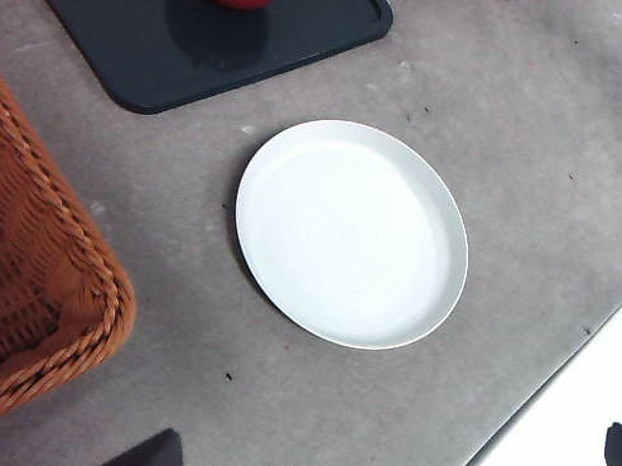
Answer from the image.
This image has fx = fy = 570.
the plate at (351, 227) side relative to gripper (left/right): Left.
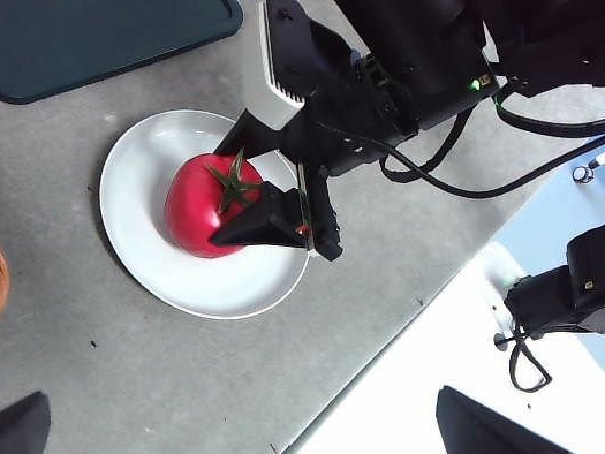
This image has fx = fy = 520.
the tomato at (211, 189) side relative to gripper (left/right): Left.
